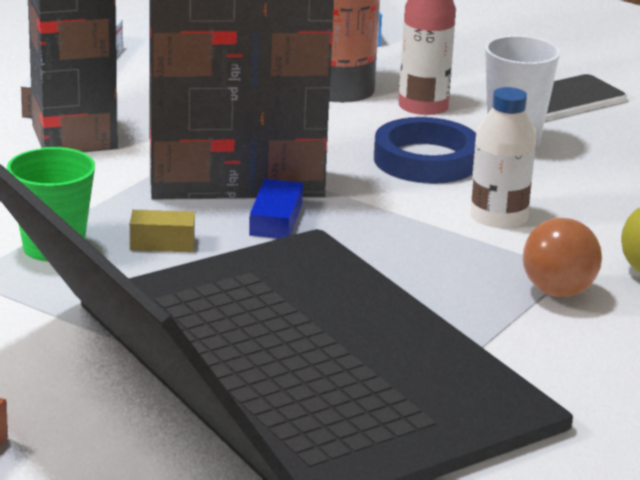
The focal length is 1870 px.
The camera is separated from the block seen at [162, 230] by 1.61m.
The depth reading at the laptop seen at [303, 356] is 1.45m.
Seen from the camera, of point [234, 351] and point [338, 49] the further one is point [338, 49].
